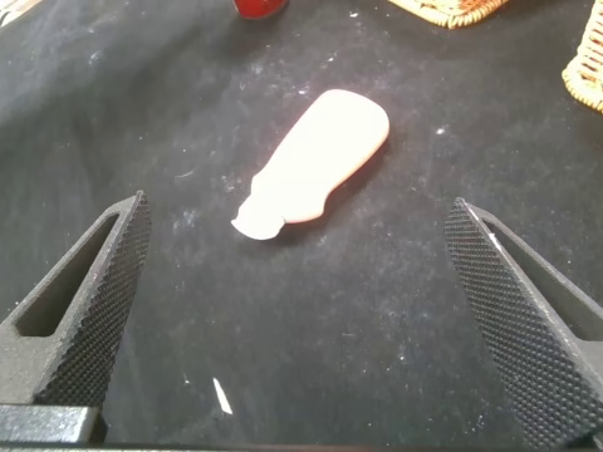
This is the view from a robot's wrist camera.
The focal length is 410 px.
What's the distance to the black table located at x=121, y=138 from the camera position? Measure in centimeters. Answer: 36.9 cm
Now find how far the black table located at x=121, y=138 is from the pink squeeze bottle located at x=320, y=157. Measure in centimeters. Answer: 21.4 cm
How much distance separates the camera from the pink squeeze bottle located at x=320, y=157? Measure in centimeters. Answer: 26.2 cm
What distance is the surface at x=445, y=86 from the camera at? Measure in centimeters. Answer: 29.3 cm
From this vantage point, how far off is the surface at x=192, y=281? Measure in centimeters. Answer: 26.7 cm
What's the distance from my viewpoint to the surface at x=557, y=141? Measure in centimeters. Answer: 24.8 cm
